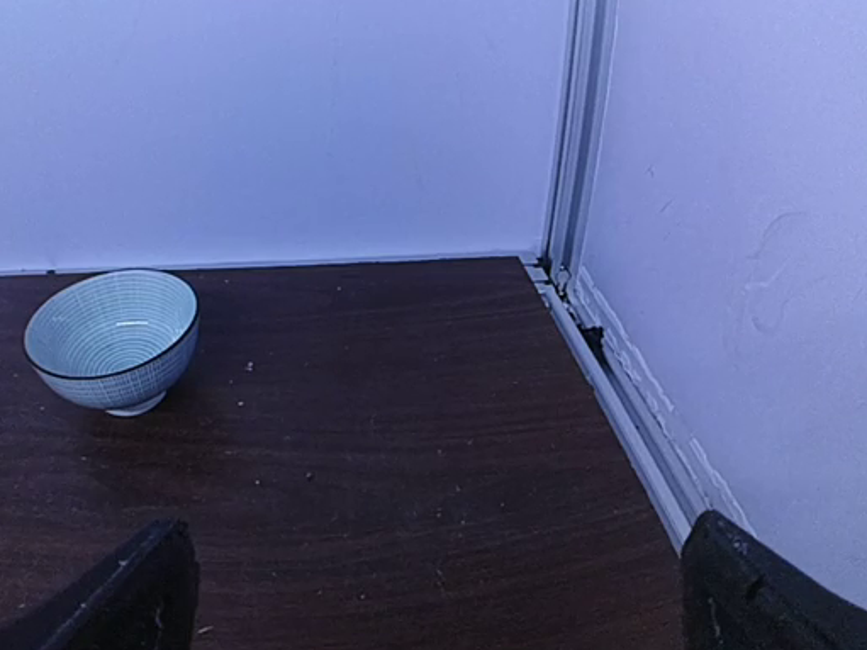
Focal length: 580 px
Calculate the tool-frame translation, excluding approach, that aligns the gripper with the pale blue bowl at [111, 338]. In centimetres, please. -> 21.1 centimetres to the left, then 10.2 centimetres down
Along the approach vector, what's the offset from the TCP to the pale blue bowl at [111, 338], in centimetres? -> About 22.2 centimetres
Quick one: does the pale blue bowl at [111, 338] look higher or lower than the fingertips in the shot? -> Higher
